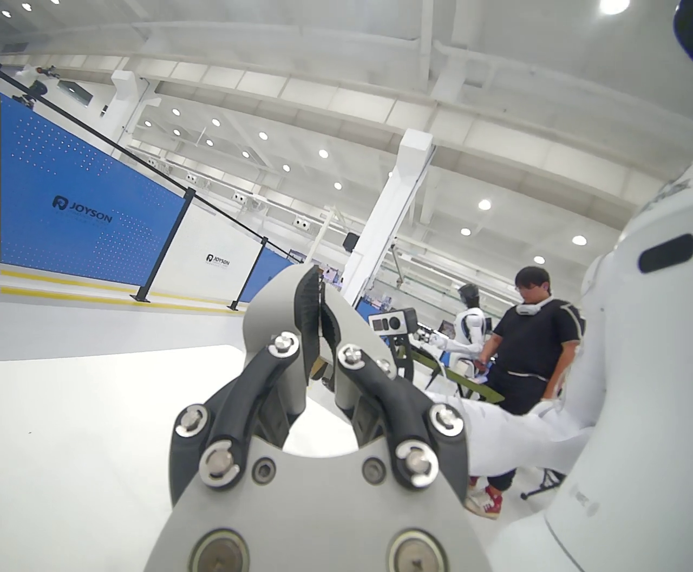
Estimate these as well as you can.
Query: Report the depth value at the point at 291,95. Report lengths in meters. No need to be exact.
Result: 7.03m
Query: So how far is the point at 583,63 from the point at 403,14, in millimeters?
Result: 3865mm
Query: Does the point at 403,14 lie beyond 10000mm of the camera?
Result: No
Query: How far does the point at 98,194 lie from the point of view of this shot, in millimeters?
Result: 1742mm
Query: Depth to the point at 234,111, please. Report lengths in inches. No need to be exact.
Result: 301in
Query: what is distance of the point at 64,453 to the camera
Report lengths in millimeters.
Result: 279mm
